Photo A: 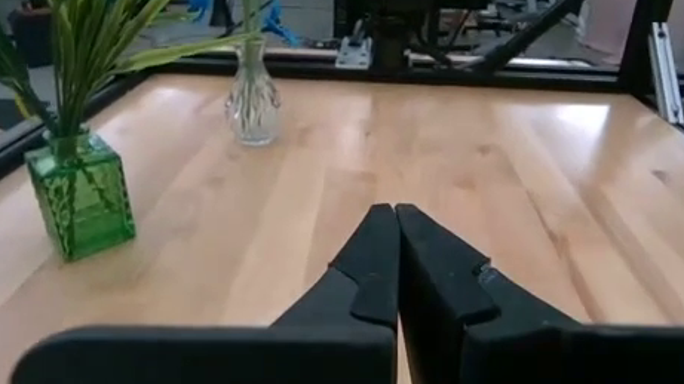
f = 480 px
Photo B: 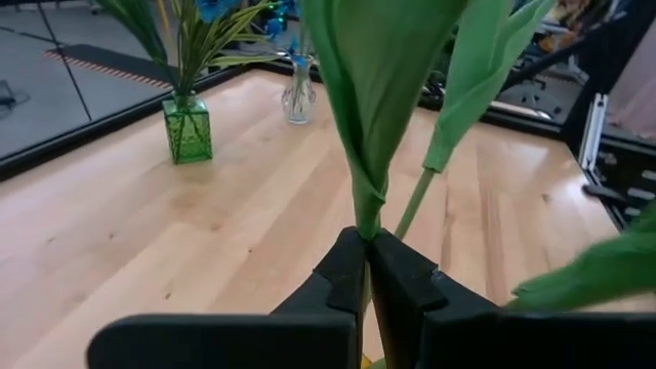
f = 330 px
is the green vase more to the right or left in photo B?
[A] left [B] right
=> [A]
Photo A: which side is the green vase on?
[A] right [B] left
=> [B]
